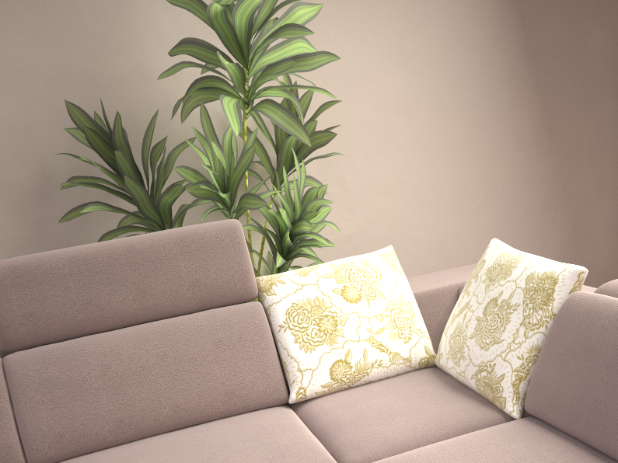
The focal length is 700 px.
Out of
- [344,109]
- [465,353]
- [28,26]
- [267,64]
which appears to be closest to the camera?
[465,353]

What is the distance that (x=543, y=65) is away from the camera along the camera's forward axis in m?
3.60

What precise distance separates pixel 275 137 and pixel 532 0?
148 centimetres

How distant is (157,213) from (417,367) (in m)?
1.13

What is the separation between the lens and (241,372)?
2.16m

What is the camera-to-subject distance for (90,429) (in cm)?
202

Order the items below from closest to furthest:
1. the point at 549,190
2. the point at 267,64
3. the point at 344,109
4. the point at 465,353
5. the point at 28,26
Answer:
the point at 465,353, the point at 267,64, the point at 28,26, the point at 344,109, the point at 549,190

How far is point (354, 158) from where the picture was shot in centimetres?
337

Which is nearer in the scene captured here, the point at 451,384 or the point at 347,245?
the point at 451,384

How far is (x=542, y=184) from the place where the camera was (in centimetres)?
366

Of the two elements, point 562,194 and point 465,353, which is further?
point 562,194

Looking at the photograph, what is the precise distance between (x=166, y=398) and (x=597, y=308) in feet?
4.07

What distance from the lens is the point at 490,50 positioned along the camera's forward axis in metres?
3.51

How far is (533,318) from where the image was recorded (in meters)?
1.87

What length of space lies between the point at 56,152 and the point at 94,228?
314mm

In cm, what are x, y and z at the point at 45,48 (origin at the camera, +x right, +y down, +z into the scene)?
(-99, -66, 299)

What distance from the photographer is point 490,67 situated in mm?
3520

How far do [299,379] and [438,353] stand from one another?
0.46 metres

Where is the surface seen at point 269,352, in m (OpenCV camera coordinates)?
(-0.13, 0.37, 2.21)

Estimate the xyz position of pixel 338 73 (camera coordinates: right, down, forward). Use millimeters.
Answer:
(134, -660, 3317)

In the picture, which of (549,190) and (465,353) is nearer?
(465,353)

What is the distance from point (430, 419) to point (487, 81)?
6.89 feet

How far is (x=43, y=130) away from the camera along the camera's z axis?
300 centimetres
